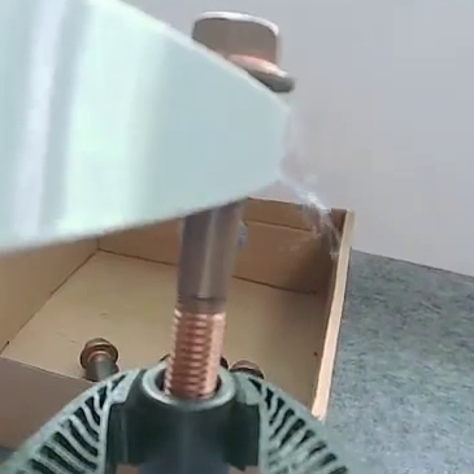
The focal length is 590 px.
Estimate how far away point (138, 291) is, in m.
0.402
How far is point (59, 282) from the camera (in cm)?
39.0
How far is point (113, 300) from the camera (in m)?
0.391
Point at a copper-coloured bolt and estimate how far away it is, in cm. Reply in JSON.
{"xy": [99, 353], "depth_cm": 32.4}
